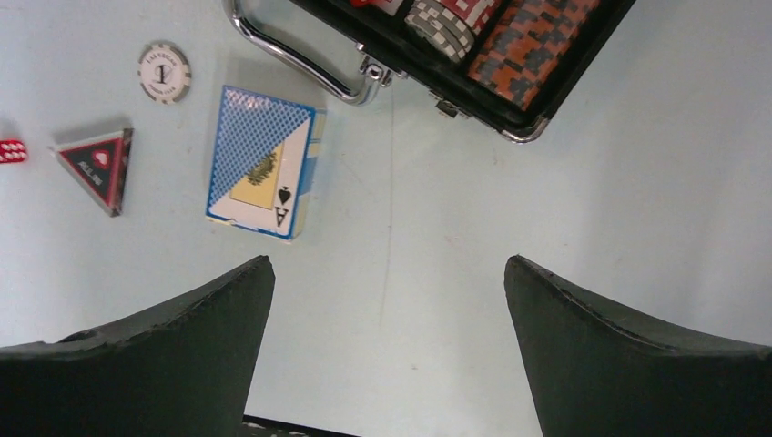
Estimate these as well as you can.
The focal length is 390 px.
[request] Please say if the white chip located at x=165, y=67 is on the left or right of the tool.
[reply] left
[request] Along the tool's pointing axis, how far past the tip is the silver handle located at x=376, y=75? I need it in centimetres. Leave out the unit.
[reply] 13
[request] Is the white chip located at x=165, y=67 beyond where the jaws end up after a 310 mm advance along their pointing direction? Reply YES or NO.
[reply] NO
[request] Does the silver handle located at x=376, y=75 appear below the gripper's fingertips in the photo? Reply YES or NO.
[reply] NO
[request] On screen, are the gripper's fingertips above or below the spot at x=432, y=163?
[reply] below
